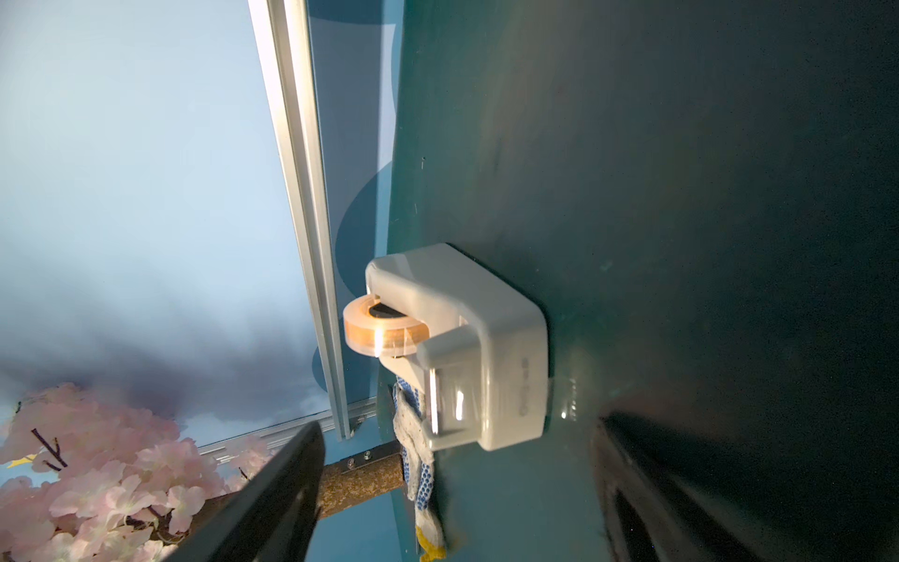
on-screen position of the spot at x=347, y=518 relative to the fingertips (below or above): below
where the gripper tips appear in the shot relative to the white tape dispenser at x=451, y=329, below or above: below
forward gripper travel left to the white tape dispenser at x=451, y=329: 4.0cm
